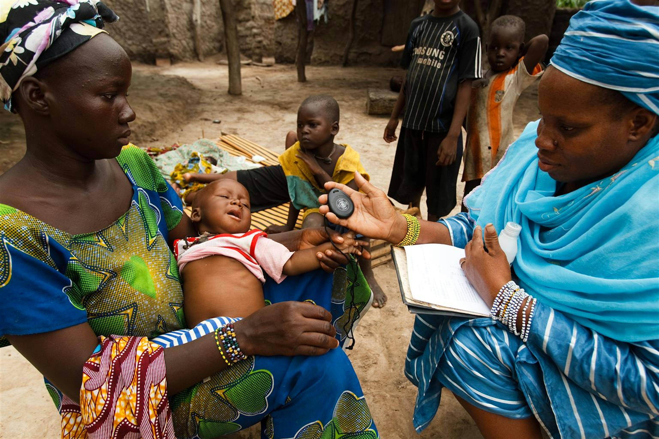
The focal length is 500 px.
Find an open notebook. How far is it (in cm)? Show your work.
Location: (436, 281)
Edge pixels: (391, 248), (486, 316)
Span in the image = √((486 - 391)² + (316 - 248)²) = 117 px
Physical span ≈ 22.3 cm
Distance = focal length × physical span / span in the image = 500 × 22.3 / 117 = 95.3 cm
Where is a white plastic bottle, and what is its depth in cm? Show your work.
Location: (510, 240)
Edge pixels: (508, 262), (511, 221)
Span in the image = √((511 - 508)² + (262 - 221)²) = 41 px
Physical span ≈ 7.9 cm
Distance = focal length × physical span / span in the image = 500 × 7.9 / 41 = 96.3 cm
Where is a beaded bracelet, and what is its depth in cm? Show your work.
Location: (513, 308)
Edge pixels: (505, 284), (525, 342)
Span in the image = √((525 - 505)² + (342 - 284)²) = 61 px
Physical span ≈ 10.8 cm
Distance = focal length × physical span / span in the image = 500 × 10.8 / 61 = 88.5 cm
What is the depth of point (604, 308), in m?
0.817
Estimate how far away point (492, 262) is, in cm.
92.7
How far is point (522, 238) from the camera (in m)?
0.983
